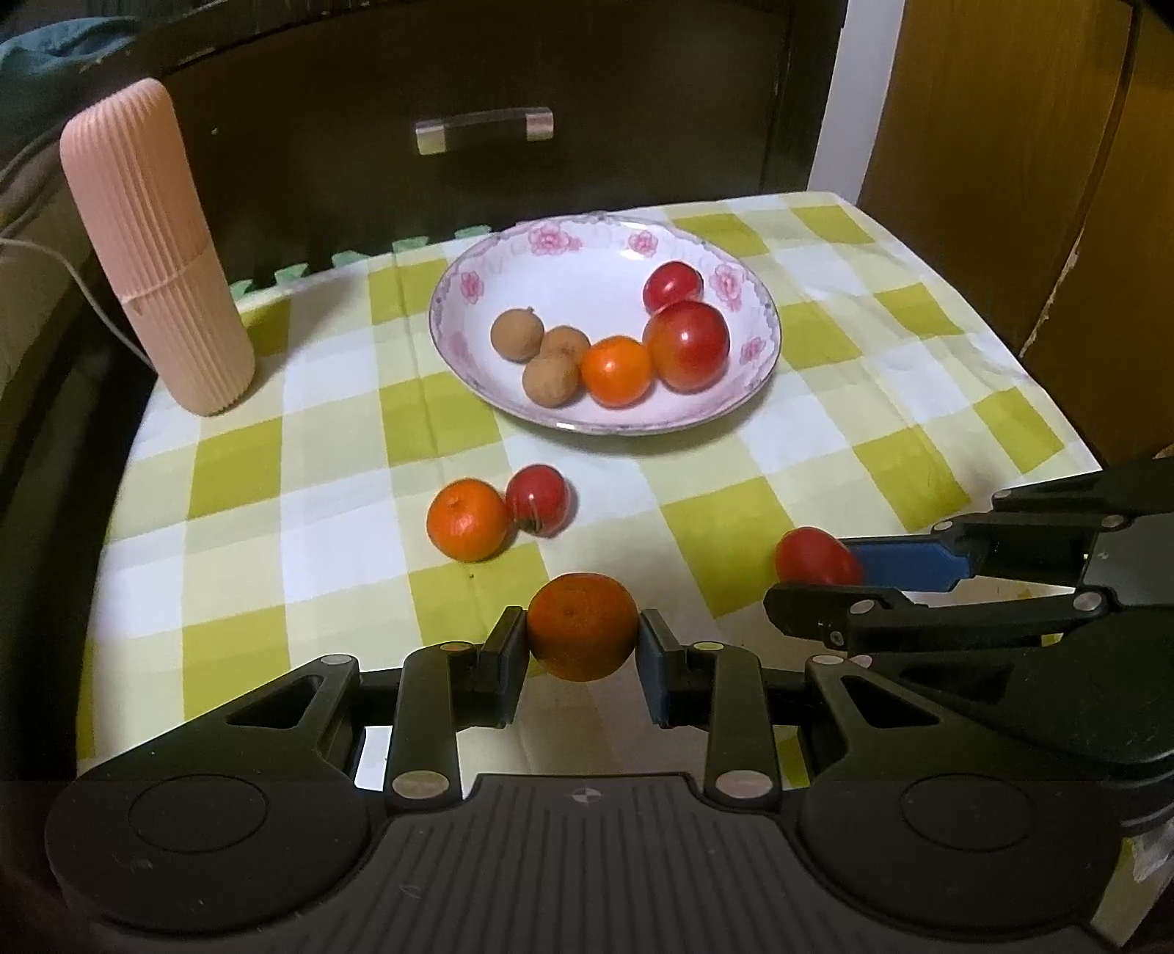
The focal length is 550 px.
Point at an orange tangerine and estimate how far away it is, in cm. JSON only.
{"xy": [582, 624], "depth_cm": 14.1}
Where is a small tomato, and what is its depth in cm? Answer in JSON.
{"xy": [537, 497], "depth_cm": 21.3}
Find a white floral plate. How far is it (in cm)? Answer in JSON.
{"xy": [469, 293], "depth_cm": 28.5}
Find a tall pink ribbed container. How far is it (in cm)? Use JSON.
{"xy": [155, 249], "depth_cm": 17.0}
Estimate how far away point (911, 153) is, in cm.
66.6
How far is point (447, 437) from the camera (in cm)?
25.7
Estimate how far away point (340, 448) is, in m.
0.25
